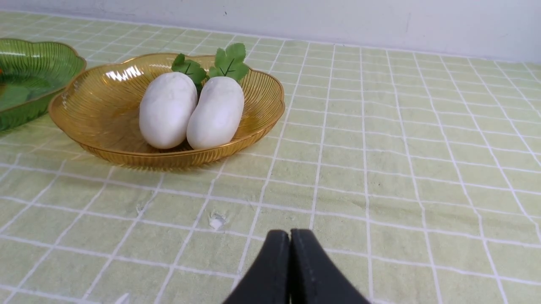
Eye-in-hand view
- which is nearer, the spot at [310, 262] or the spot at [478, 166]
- The spot at [310, 262].
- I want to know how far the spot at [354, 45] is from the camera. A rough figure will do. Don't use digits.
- Seventy-four centimetres.
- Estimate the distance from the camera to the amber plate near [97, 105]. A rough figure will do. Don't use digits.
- Forty-six centimetres.
